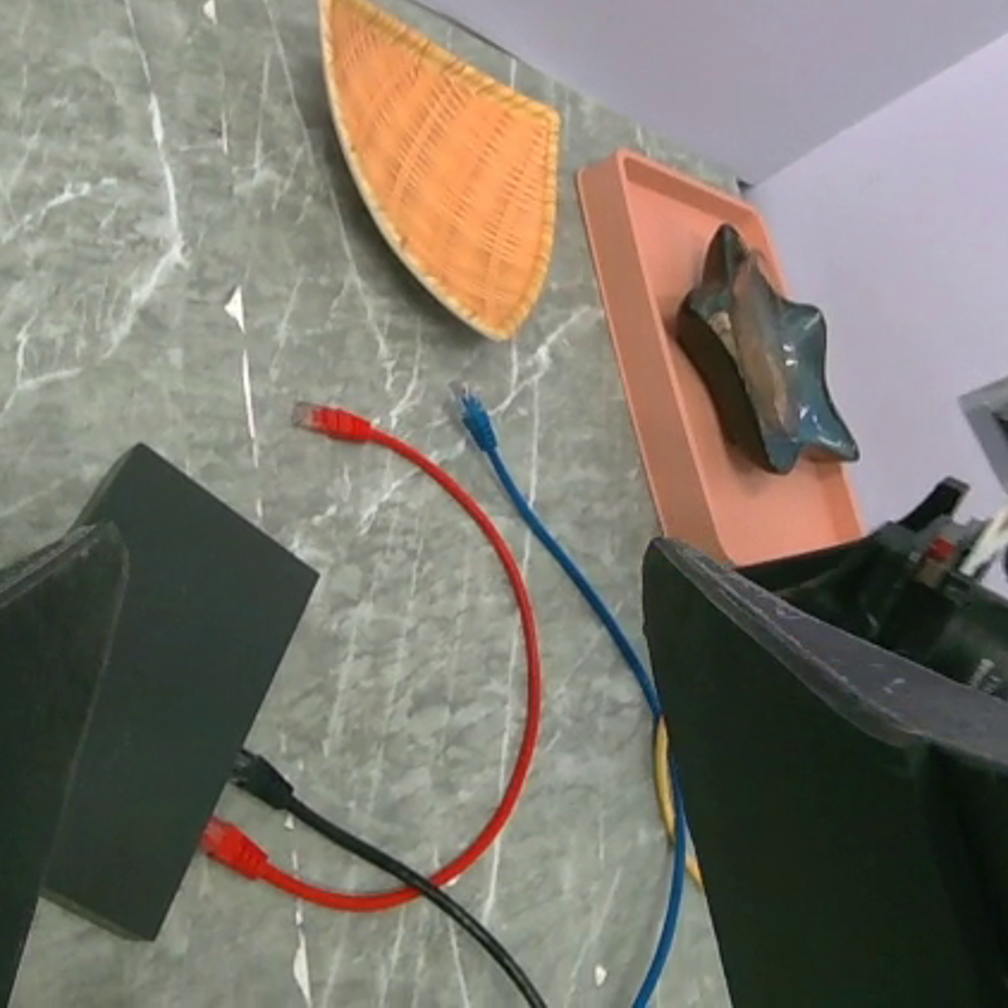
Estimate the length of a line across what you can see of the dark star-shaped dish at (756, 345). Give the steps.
True size: about 18.0 cm
Edges: (710, 247), (812, 452)
Apparent size = sqrt((812 - 710)^2 + (452 - 247)^2) = 229 px
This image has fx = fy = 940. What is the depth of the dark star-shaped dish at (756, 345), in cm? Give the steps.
Depth = focal length * true size / apparent size = 940 * 18.0 / 229 = 73.9 cm
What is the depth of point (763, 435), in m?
0.670
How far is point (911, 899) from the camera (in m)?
0.068
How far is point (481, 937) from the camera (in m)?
0.418
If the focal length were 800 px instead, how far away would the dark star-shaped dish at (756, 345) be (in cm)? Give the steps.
Depth = focal length * true size / apparent size = 800 * 18.0 / 229 = 62.9 cm
